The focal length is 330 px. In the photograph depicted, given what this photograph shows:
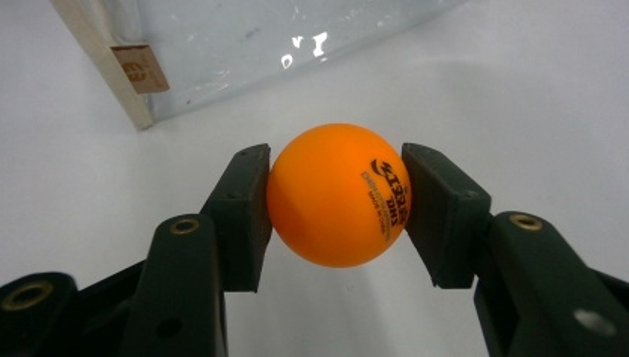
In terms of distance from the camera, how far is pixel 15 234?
0.614 feet

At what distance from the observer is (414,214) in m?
0.096

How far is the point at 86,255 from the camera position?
0.595ft

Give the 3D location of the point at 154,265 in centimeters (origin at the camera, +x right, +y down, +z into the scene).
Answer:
(-3.0, 1.6, 6.1)

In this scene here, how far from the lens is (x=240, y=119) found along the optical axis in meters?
0.203

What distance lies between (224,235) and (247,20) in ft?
0.640

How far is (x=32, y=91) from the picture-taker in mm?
217

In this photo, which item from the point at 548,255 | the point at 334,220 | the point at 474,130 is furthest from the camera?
the point at 474,130

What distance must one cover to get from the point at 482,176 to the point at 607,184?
67 millimetres

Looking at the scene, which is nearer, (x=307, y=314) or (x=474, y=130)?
(x=307, y=314)

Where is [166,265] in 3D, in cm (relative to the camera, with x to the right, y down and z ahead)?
(-2.8, 1.6, 6.1)

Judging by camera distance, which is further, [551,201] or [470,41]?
[470,41]

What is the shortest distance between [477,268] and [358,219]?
1.20 inches

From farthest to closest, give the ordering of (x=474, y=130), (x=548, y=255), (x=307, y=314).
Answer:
(x=474, y=130) > (x=307, y=314) > (x=548, y=255)

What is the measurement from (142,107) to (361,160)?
15.5 cm

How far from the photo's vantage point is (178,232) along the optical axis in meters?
0.070

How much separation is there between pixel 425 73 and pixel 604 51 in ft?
0.371

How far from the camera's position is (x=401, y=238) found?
0.177 m

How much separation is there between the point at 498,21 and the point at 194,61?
20.5 cm

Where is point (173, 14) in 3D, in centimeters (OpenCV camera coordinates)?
(-10.1, -11.8, 23.2)

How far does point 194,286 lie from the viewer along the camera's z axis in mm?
56

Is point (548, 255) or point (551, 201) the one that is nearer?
point (548, 255)

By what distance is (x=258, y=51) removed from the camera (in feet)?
0.715
